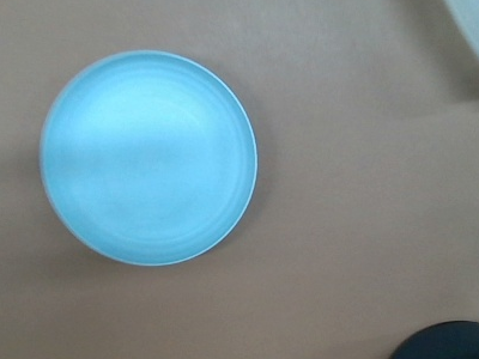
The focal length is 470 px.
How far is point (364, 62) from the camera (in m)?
0.42
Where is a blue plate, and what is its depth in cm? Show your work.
Location: (147, 147)
Edges: (41, 158), (256, 158)
Apparent span = 256 - 41 = 215 px
Physical span: about 20.7 cm
Depth = focal length * physical span / apparent span = 470 * 20.7 / 215 = 45.3 cm
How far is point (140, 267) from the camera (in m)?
0.48
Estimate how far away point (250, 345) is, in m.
0.51
